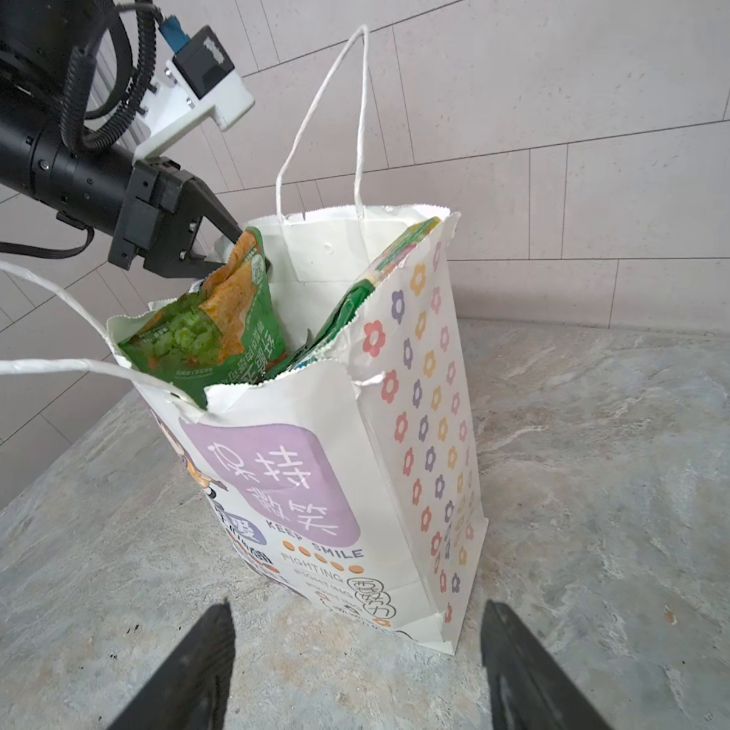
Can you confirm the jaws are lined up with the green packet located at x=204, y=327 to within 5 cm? no
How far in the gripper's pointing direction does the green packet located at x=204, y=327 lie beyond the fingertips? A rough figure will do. Roughly 19 cm ahead of the tips.
